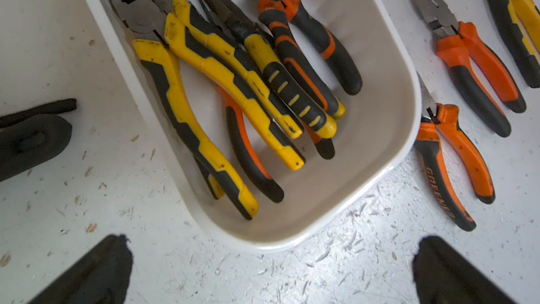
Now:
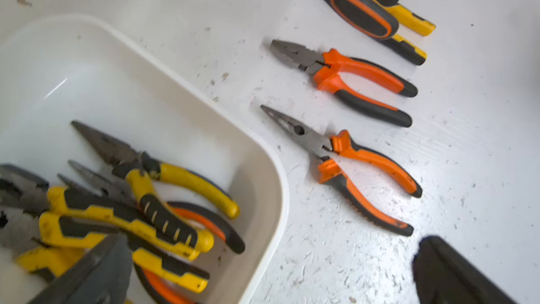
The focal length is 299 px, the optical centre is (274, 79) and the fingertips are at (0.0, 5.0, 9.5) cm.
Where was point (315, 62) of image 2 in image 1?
[449, 26]
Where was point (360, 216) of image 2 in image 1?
[430, 190]
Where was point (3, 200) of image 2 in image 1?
out of view
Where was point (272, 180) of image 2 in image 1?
[399, 104]
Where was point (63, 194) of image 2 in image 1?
[189, 7]
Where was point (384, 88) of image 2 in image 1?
[494, 90]
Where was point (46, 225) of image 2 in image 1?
[173, 25]
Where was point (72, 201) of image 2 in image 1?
[193, 19]
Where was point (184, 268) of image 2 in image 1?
[286, 141]
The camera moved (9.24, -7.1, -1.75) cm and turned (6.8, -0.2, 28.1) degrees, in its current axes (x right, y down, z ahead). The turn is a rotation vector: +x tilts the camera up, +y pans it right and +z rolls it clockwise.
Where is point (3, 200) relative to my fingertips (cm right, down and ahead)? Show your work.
In image 1: out of view, so can't triangulate
Estimated depth: about 22.9 cm
Right of the camera: about -20.8 cm
Down from the camera: about 8.7 cm
From the fingertips = (right, down, depth) - fingertips = (-20.8, 8.7, 22.9) - (0.0, 5.0, 9.5) = (-20.8, 3.7, 13.4) cm
Is that point where the fingertips would close? no
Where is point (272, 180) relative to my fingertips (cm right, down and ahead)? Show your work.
In image 1: (399, 104)
Lens distortion: small
With the camera's turn undone = (399, 104) rotated by (-6.8, 0.2, -28.1) degrees = (406, 76)
Disparity in x = 406 - 272 = 134 px
Pixels from centre = 406 - 274 = 132 px
Depth = (focal length * move right - pixels from centre * move ahead) / disparity = (299 * 9.24 - 132 * (-1.75)) / 134 = (2762.76 - (-231)) / 134 = 2993.76 / 134 = 22.3 cm
Right of the camera: about -0.2 cm
Down from the camera: about 7.0 cm
From the fingertips = (right, down, depth) - fingertips = (-0.2, 7.0, 22.3) - (0.0, 5.0, 9.5) = (-0.2, 2.0, 12.8) cm
Is that point where the fingertips would close? no
